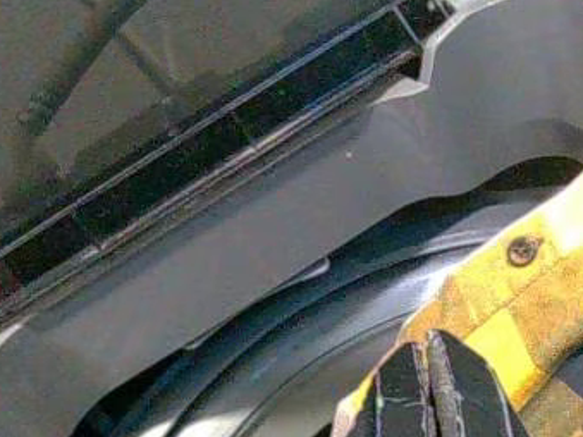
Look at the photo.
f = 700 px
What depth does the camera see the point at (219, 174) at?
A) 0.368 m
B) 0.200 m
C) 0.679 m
A)
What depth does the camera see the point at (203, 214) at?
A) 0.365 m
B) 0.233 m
A)
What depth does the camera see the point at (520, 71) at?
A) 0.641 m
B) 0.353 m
B)
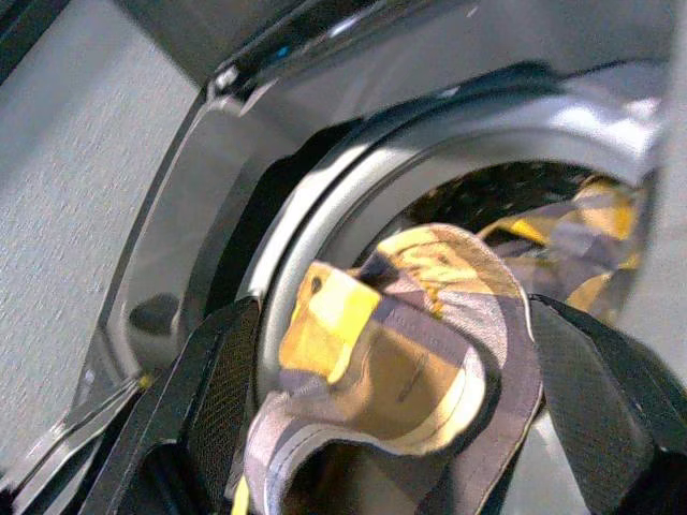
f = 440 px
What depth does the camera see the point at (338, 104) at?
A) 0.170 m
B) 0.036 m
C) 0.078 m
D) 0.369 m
D)
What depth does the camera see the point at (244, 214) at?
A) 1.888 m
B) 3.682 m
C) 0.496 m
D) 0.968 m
C)
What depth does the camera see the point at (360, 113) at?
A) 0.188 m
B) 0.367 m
B)
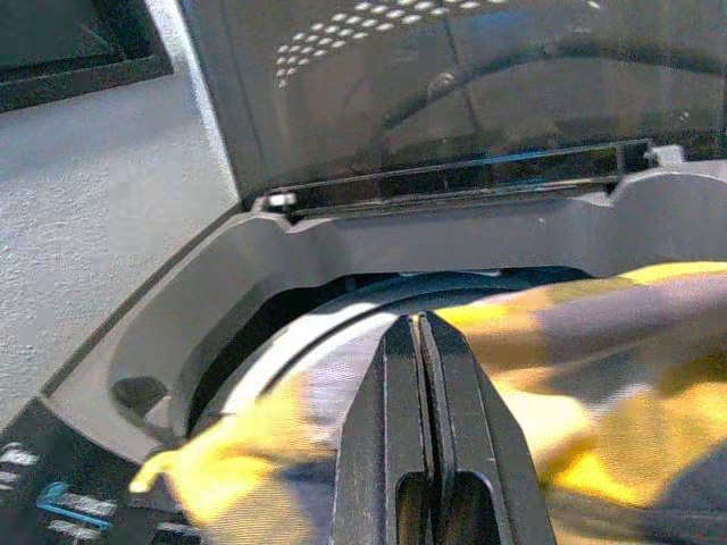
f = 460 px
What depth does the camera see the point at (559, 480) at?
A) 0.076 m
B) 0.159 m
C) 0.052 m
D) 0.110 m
D)
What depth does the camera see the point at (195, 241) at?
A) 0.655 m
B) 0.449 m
B)
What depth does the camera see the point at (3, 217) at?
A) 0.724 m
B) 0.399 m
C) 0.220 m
B)
